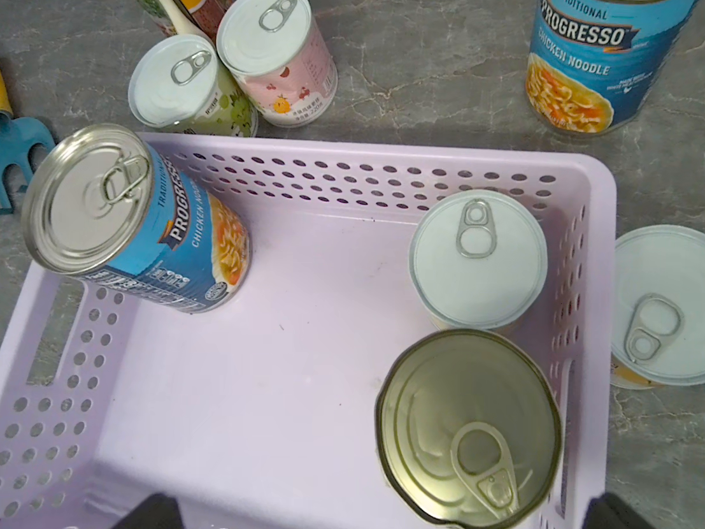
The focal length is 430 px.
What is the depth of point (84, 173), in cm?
24.2
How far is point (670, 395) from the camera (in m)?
0.25
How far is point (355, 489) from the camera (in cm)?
27.6
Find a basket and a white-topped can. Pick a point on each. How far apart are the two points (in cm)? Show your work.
Basket: at (219, 408), depth ≈ 30.9 cm
White-topped can: at (274, 53), depth ≈ 30.6 cm
Gap in the image plane ≈ 24.0 cm
Depth gap = 30.9 - 30.6 = 0.3 cm
Straight-line distance = sqrt(gap in the image plane^2 + depth gap^2) = sqrt(24.0^2 + 0.3^2) = 24.0 cm
